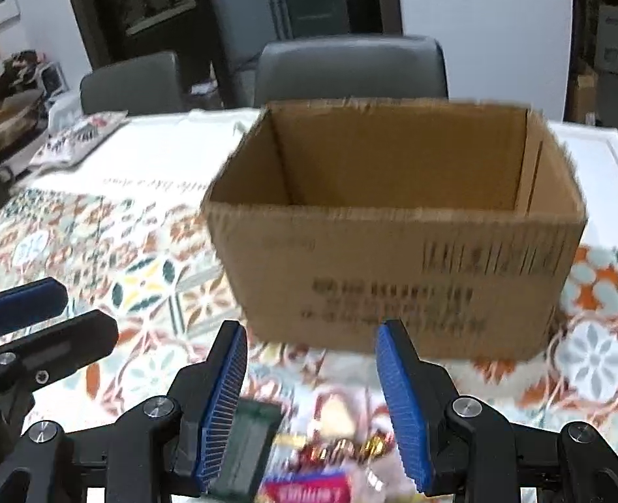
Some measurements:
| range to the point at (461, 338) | 26.7 cm |
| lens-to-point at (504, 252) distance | 20.1 cm |
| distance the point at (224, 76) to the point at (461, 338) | 170.8 cm |
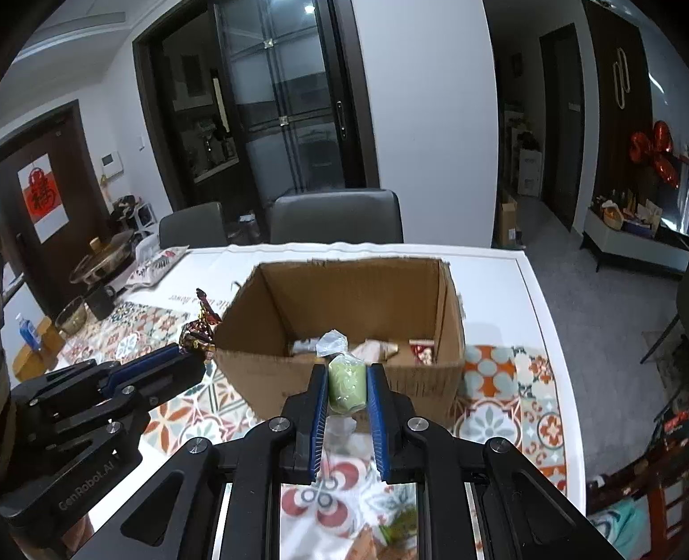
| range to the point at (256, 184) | 162.0 cm |
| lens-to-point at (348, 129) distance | 125.5 cm |
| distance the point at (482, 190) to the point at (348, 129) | 73.1 cm |
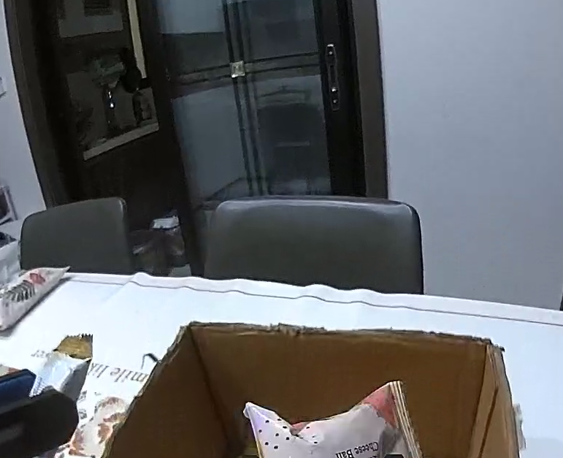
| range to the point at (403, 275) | 65.4 cm |
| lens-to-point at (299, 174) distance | 158.3 cm |
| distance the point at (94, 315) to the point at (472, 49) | 112.1 cm |
